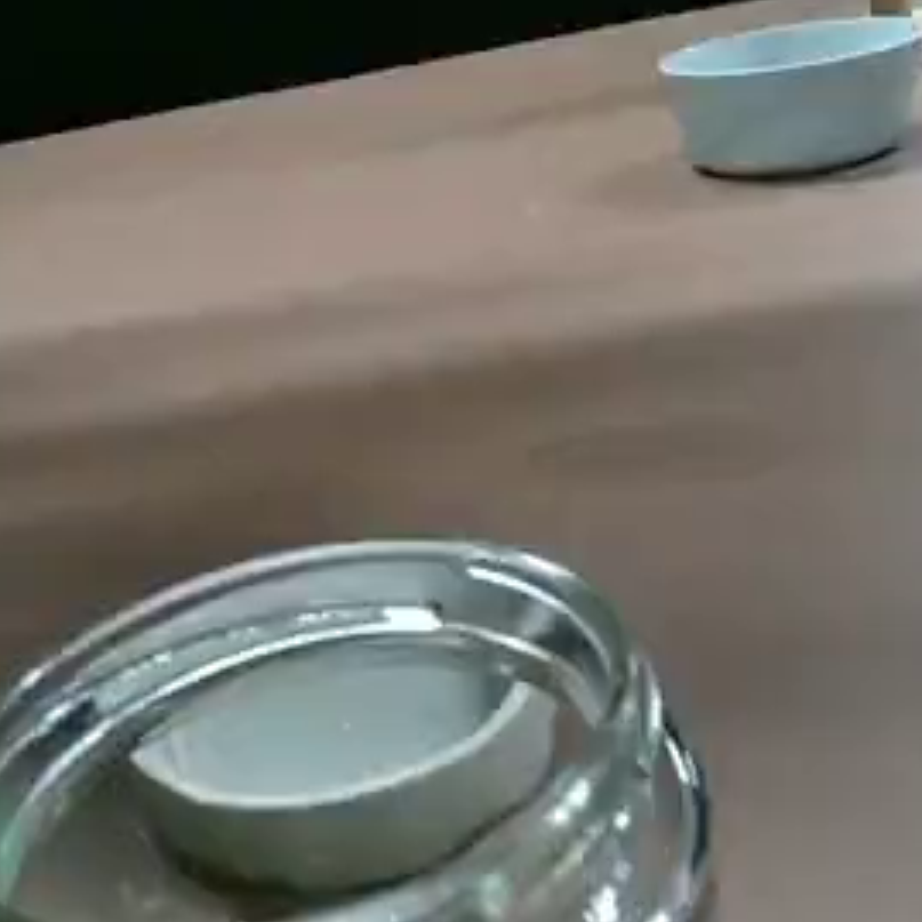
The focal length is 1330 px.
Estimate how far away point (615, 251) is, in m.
0.523
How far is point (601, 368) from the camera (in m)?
0.411
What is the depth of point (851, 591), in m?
0.274
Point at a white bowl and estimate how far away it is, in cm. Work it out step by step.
Location: (803, 97)
Edge pixels: (677, 116), (918, 81)
Apparent span = sqrt((918 - 677)**2 + (116 - 81)**2) = 244 px
True span ~ 10.4 cm
Distance = focal length * true span / apparent span = 1330 * 10.4 / 244 = 56.7 cm
